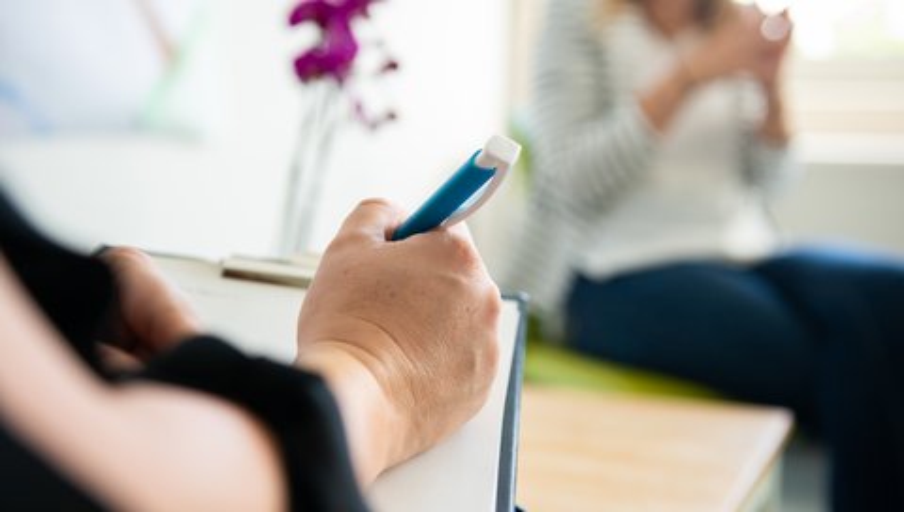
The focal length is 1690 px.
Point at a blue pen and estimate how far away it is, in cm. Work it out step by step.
Pixel: (464, 189)
Opposite edges: (394, 240), (516, 144)
Apparent size = √((516 − 394)² + (240 − 144)²) = 155 px
True size ≈ 6.5 cm
Distance = focal length × true size ÷ apparent size = 1690 × 6.5 ÷ 155 = 70.9 cm
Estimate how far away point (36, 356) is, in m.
0.49
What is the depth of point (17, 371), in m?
0.49
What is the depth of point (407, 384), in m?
0.70
